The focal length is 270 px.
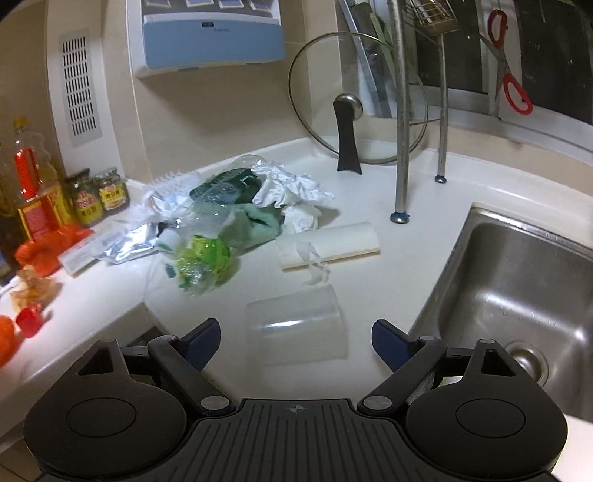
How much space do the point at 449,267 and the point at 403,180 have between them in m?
0.13

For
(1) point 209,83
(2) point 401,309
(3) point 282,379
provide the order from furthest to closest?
(1) point 209,83
(2) point 401,309
(3) point 282,379

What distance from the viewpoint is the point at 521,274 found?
1.276 ft

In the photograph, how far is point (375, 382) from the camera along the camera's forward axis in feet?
0.58

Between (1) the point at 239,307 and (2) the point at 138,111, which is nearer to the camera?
(1) the point at 239,307

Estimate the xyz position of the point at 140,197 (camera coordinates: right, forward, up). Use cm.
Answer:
(-30.6, 49.7, 12.3)

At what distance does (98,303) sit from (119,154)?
45.2cm

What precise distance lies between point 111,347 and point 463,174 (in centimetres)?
63.2

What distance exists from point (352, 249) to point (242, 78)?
45.3cm

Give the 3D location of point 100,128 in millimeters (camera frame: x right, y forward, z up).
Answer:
(-453, 493, 305)

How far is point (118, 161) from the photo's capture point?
0.56m

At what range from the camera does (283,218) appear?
35.3 centimetres

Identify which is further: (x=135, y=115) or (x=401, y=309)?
(x=135, y=115)

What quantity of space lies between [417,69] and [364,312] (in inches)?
27.92

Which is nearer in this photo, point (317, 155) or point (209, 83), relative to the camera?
point (209, 83)

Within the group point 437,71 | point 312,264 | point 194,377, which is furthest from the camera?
point 437,71

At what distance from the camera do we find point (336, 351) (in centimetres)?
20.4

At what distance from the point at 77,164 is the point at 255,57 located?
46.4 centimetres

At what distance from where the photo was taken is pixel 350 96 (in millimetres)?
485

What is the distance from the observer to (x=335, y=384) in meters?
0.18

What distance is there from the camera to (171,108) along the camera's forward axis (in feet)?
1.37

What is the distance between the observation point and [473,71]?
18.79 inches

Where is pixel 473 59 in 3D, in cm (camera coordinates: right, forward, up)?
(46.3, 45.9, 50.8)
